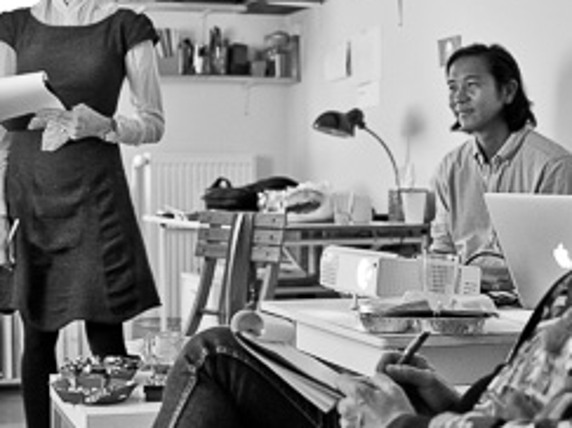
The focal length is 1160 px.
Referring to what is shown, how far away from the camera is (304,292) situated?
3.74 meters

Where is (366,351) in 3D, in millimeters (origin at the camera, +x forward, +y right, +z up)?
(1856, 121, -214)

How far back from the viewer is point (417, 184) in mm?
3974

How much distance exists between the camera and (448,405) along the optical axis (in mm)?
1442

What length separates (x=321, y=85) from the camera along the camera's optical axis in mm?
4763

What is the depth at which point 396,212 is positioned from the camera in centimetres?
383

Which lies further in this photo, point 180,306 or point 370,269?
point 180,306

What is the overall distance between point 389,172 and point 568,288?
2.84 metres

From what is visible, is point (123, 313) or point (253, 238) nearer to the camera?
point (123, 313)

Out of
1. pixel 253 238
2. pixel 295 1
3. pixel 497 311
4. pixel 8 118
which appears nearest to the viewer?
pixel 497 311

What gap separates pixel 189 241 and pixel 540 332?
3.60 meters

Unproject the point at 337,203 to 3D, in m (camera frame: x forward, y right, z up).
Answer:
(4.26, 0.18, 0.04)

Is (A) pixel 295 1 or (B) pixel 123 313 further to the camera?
(A) pixel 295 1

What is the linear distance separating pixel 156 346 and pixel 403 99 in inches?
76.5

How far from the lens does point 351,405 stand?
1.35 metres

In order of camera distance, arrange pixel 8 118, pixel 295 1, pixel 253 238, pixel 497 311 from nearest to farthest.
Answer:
pixel 497 311, pixel 8 118, pixel 253 238, pixel 295 1

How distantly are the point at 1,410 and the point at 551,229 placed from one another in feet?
9.39

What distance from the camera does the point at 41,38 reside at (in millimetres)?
2740

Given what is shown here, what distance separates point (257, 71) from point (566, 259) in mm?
3150

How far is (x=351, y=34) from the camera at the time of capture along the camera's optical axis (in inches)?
174

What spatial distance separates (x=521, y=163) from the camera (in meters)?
2.99

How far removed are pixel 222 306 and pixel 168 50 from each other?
1.65 meters

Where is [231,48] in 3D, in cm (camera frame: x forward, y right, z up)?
(487, -23, 70)
